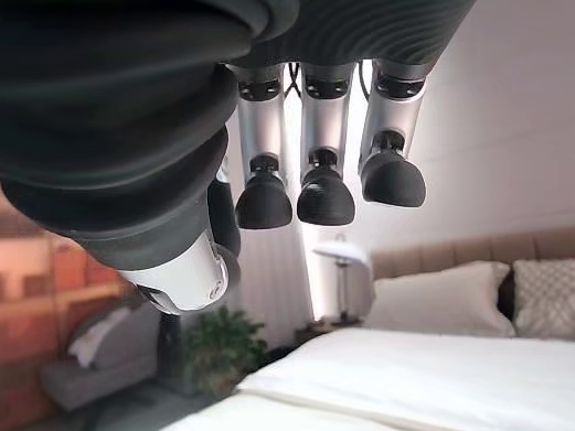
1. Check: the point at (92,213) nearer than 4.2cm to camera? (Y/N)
N.
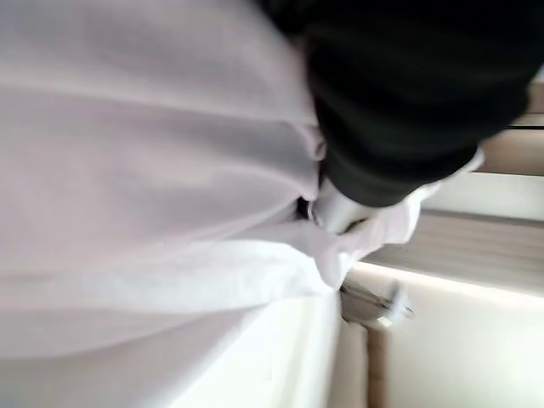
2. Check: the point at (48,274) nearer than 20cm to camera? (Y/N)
Y.
